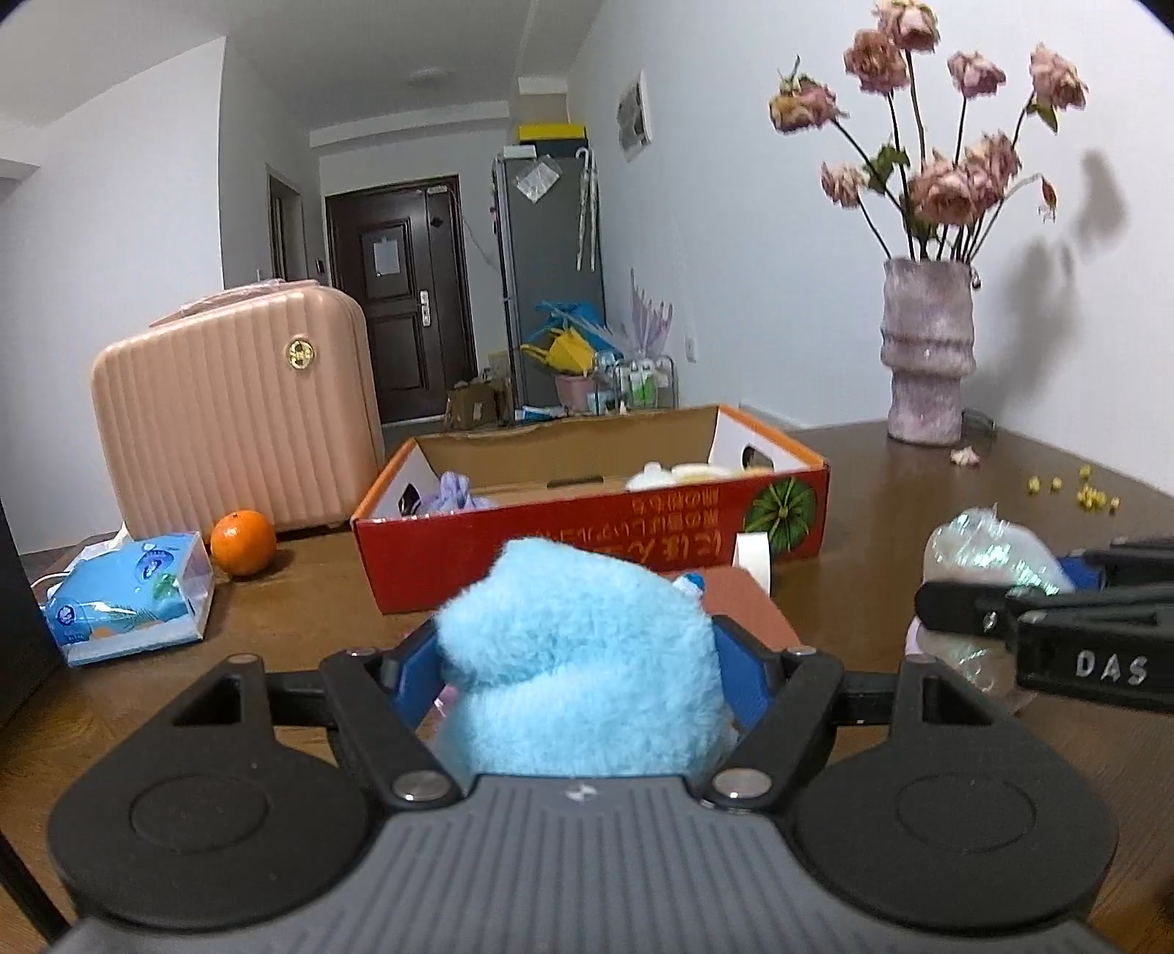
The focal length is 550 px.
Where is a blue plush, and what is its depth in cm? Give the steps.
Location: (580, 660)
Edge pixels: (442, 665), (718, 655)
Apparent size = sqrt((718 - 442)^2 + (665 - 655)^2) = 276 px
Physical size: about 6.8 cm
Depth = focal length * physical size / apparent size = 550 * 6.8 / 276 = 13.6 cm
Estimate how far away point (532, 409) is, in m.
3.055
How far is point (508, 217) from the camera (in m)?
2.732
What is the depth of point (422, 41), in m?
2.365
